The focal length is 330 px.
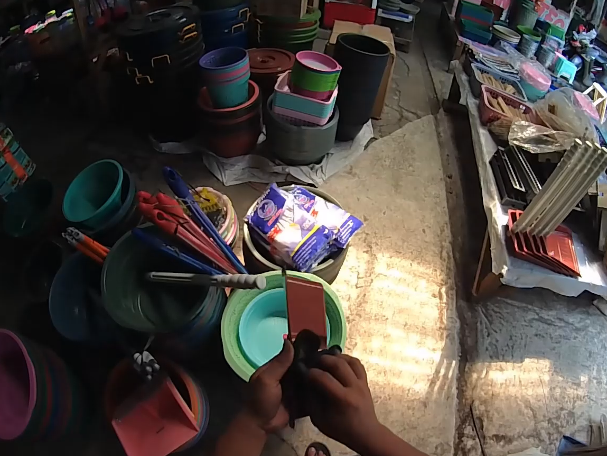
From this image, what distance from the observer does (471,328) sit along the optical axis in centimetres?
137.9

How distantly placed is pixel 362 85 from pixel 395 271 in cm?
103.1

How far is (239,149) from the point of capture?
184.8 cm

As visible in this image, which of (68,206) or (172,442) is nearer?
(172,442)

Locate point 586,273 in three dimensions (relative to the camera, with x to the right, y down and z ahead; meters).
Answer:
(1.308, 0.199, 1.078)

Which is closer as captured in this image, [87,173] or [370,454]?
[370,454]

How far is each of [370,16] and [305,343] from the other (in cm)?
327.0

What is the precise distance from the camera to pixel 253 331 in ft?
3.309

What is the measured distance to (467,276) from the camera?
1.518m

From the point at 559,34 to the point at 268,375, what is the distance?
3.857 metres

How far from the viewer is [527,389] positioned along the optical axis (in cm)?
114.5

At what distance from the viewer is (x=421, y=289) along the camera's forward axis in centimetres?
147.3

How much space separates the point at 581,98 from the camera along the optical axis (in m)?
1.741

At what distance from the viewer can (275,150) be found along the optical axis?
70.34 inches

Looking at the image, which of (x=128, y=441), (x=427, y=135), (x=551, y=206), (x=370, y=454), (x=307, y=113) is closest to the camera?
(x=370, y=454)

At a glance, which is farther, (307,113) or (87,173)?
(307,113)

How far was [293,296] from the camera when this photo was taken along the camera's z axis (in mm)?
433

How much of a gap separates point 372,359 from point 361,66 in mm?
1474

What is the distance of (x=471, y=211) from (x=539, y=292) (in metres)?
0.620

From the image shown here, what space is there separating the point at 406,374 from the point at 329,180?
3.654ft

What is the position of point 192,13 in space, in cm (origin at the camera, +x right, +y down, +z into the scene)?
(-63.3, -119.6, 145.5)

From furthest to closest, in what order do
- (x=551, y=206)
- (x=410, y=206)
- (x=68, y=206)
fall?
1. (x=410, y=206)
2. (x=68, y=206)
3. (x=551, y=206)

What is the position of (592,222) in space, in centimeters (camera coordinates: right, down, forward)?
(141.1, -4.1, 112.7)
